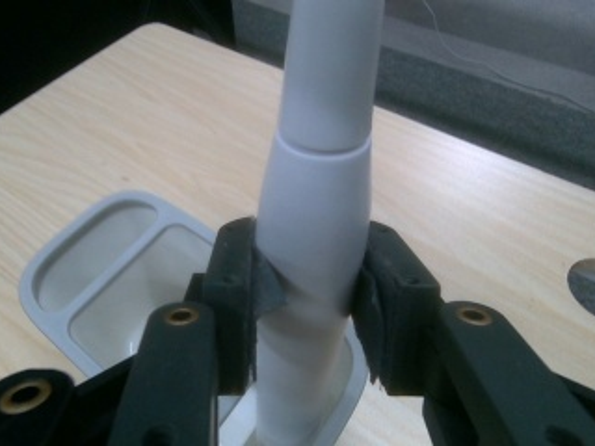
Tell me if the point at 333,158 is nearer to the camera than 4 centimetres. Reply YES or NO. NO
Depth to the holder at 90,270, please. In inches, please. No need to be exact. Looks like 7 inches.
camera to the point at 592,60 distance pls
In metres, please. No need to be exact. About 1.41 metres from the camera.
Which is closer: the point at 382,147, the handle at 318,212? The handle at 318,212 is nearer the lens.
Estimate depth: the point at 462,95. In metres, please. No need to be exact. 1.35 metres, roughly.
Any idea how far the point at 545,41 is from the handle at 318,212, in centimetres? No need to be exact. approx 177 centimetres
